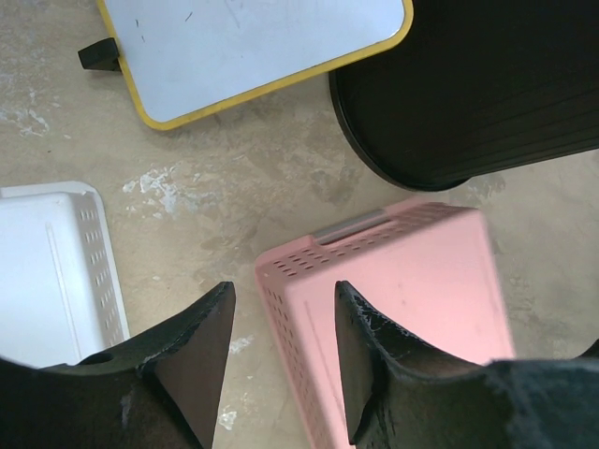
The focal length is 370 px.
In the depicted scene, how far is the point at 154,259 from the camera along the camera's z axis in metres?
0.307

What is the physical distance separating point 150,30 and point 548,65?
0.870ft

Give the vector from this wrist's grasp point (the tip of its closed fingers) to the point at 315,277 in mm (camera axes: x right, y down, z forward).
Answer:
(17, 12, 123)

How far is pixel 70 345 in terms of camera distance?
0.214 meters

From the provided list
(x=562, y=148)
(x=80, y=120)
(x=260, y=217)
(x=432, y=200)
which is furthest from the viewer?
(x=432, y=200)

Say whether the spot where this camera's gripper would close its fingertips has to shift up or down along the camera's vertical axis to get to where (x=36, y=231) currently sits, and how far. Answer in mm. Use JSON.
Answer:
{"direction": "up", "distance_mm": 23}

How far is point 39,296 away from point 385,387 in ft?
0.716

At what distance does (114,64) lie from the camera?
27.0 centimetres

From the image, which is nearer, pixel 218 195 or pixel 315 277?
pixel 315 277

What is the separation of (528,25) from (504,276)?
350mm

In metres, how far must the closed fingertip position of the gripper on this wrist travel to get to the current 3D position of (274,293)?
0.150

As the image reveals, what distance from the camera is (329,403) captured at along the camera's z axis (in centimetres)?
27.1

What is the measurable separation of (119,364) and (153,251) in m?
0.256

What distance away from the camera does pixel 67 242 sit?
0.693 ft

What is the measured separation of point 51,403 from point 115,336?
0.813 feet

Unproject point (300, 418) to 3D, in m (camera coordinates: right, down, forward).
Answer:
(-0.003, 0.186, 0.352)

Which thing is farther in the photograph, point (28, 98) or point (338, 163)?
point (338, 163)

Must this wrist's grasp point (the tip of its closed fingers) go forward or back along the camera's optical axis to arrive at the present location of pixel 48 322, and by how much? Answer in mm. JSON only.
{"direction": "forward", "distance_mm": 60}

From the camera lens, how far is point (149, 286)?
0.306 meters

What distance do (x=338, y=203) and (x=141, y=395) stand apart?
32.5 centimetres

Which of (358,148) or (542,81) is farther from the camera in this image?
(358,148)

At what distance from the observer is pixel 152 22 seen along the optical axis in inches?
10.32

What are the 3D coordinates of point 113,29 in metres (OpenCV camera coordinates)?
(-0.142, -0.147, 0.267)

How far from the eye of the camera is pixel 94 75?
28.7 centimetres

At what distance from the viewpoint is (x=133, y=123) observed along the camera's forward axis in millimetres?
299

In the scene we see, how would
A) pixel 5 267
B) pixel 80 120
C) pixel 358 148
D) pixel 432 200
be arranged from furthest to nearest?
1. pixel 432 200
2. pixel 358 148
3. pixel 80 120
4. pixel 5 267

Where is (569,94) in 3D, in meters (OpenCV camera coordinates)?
(0.157, -0.079, 0.213)
